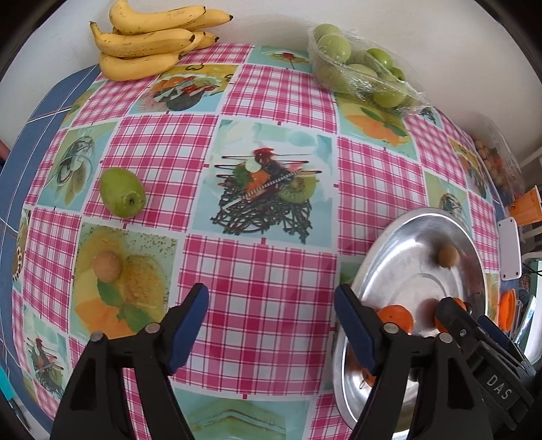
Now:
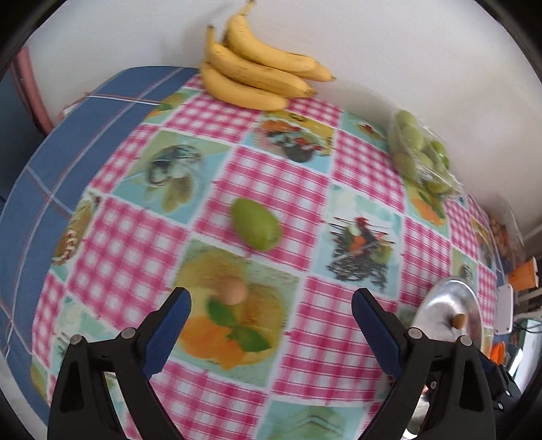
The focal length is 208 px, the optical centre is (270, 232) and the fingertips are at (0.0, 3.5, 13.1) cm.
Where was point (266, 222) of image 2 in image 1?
[119, 186]
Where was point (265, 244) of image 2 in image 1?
[122, 210]
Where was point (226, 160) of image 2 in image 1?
[112, 136]
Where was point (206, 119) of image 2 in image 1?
[103, 104]
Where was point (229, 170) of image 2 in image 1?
[114, 144]
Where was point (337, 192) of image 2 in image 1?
[227, 127]
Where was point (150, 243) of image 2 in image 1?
[59, 238]
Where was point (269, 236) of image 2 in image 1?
[121, 199]
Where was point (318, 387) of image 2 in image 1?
[224, 376]
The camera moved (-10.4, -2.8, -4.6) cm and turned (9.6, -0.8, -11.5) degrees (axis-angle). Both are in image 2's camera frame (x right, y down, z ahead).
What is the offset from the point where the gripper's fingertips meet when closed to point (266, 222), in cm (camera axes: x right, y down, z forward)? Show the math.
Same point in image 1: (119, 186)
Lens distortion: too large to triangulate
Depth by eye ≈ 18.1 cm
Right of the camera = (x - centre x) × depth / focal length = (266 - 270) × 18.1 / 208 = -0.3 cm
Down from the camera = (y - centre y) × depth / focal length = (222 - 232) × 18.1 / 208 = -0.9 cm
From the fingertips = (right, down, depth) - fingertips = (-0.3, -0.9, 18.1) - (0.0, 3.5, 13.1) = (-0.3, -4.4, 5.0) cm
Is that point where the fingertips would close? no
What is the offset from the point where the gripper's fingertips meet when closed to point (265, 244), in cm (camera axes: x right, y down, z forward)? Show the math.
Same point in image 1: (122, 210)
Lens distortion: too large to triangulate
Depth by eye ≈ 18.2 cm
Right of the camera = (x - centre x) × depth / focal length = (265 - 270) × 18.2 / 208 = -0.4 cm
Down from the camera = (y - centre y) × depth / focal length = (244 - 232) × 18.2 / 208 = 1.0 cm
From the fingertips = (right, down, depth) - fingertips = (-0.4, 1.0, 18.2) - (0.0, 3.5, 13.1) = (-0.4, -2.5, 5.1) cm
Is that point where the fingertips would close? no
